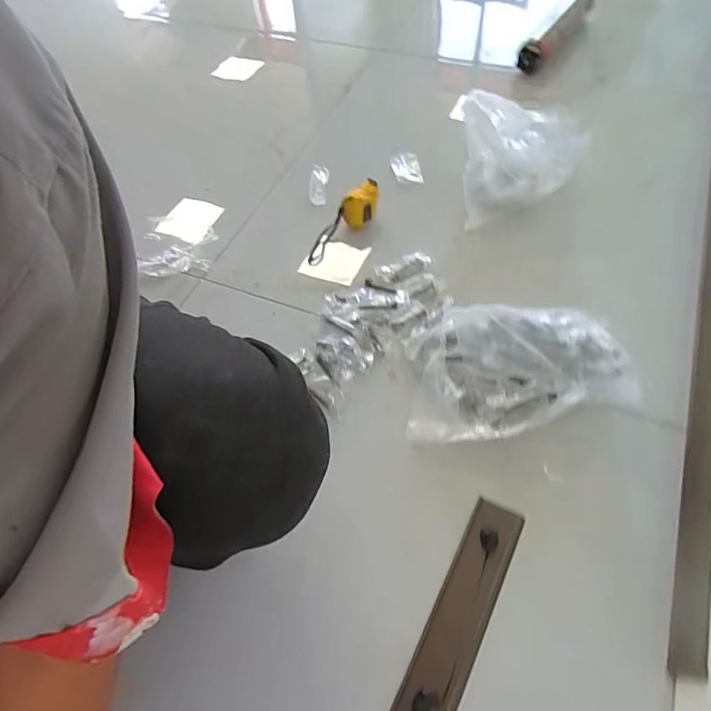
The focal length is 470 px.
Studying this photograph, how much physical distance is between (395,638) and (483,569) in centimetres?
12.3

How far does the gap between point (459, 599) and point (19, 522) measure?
0.452 metres

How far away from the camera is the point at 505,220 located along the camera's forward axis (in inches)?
33.17

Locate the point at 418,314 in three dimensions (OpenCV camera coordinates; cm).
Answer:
(10.0, -6.5, 73.9)

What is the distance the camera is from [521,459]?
586 mm

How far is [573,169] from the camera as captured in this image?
877 mm

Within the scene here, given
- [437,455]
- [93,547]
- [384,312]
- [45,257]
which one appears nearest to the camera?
[45,257]

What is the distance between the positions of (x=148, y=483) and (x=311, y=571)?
1.169ft

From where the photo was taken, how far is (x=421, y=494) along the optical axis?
0.582 metres

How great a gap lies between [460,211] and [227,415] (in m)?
0.737

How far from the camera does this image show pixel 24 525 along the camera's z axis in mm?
207

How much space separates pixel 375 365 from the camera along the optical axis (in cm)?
69.2

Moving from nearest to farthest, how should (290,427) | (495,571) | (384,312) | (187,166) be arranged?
1. (290,427)
2. (495,571)
3. (384,312)
4. (187,166)

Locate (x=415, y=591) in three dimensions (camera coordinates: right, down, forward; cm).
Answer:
(6.8, 26.7, 52.5)

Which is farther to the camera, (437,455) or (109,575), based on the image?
(437,455)

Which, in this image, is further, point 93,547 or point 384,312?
point 384,312

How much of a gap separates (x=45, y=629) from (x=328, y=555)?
372 mm

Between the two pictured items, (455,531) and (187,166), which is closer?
(455,531)

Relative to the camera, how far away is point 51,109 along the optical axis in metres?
0.148

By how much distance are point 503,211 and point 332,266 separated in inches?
12.72

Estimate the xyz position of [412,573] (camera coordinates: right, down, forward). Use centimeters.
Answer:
(6.5, 25.1, 53.5)

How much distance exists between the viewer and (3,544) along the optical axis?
0.210m

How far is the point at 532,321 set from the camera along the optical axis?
638 millimetres
